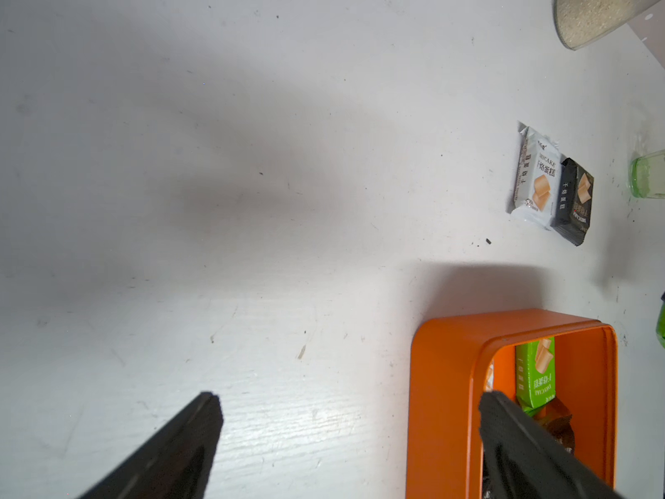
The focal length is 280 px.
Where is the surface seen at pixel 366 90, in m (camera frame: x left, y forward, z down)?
(-0.024, 0.189, -0.102)

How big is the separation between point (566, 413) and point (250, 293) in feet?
0.975

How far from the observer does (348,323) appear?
0.185m

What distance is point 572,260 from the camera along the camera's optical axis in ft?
0.998

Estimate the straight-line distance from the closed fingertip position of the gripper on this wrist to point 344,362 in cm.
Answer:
9.1

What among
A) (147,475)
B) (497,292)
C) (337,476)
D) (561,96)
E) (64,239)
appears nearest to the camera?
(147,475)

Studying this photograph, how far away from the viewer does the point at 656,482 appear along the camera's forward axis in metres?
0.426

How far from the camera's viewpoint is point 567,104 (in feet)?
0.980

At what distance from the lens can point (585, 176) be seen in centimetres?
29.2

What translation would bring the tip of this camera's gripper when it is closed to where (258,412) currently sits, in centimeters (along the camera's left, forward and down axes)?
(4.8, 6.7, 3.7)

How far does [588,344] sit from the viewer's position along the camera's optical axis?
234mm

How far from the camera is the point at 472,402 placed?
0.157m

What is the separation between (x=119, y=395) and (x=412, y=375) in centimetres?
17.3

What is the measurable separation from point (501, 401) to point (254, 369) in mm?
125

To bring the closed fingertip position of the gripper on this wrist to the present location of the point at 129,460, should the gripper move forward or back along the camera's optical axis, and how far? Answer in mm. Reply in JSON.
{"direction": "back", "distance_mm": 26}

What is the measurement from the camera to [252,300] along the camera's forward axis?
0.160 meters

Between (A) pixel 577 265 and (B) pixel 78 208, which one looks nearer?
(B) pixel 78 208

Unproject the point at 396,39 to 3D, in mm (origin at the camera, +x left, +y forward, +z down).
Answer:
(-48, 200, -144)

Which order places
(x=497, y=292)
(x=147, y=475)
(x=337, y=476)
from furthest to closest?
(x=497, y=292), (x=337, y=476), (x=147, y=475)

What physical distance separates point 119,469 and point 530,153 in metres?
0.330

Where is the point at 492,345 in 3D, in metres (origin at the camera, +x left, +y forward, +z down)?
(-0.097, 0.163, 0.054)

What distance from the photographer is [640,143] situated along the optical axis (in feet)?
1.274

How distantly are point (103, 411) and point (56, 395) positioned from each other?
1.9 cm

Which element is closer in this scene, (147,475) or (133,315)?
(147,475)

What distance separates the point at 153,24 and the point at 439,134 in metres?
0.190

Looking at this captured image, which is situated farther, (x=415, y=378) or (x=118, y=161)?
(x=415, y=378)

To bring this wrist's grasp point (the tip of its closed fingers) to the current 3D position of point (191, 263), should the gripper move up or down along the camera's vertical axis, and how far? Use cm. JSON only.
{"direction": "up", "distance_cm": 4.3}
